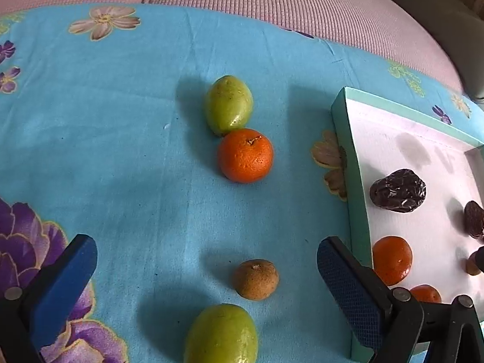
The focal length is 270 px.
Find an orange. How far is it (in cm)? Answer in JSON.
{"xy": [244, 151], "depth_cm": 17.1}
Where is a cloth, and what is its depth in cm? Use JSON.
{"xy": [54, 124], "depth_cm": 19.1}
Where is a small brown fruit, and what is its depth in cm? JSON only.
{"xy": [256, 278], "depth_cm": 13.3}
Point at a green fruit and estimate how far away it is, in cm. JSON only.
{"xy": [220, 353], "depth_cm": 10.1}
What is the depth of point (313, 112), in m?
0.236
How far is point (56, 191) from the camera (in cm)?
16.2
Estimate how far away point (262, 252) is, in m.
0.160
